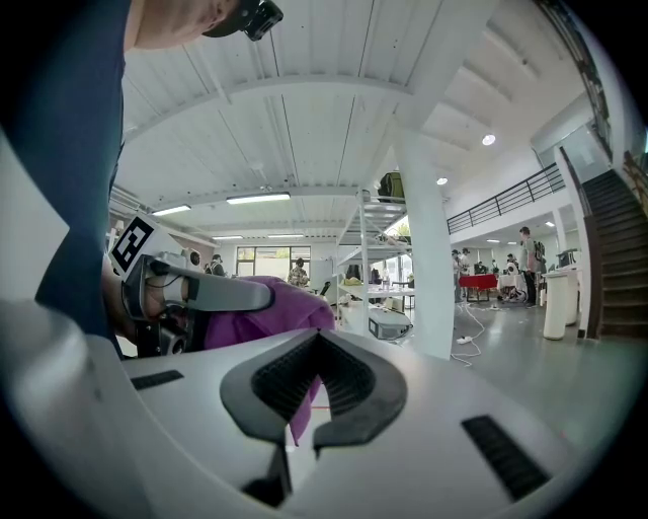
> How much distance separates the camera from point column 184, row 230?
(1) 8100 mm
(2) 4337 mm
2
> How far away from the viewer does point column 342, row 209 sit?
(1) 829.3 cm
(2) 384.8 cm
2
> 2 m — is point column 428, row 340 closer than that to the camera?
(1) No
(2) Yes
2
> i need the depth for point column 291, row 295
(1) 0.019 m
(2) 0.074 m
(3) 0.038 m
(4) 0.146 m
4
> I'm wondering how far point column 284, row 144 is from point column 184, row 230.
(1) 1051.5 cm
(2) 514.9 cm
2
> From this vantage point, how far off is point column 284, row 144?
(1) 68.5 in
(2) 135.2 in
1
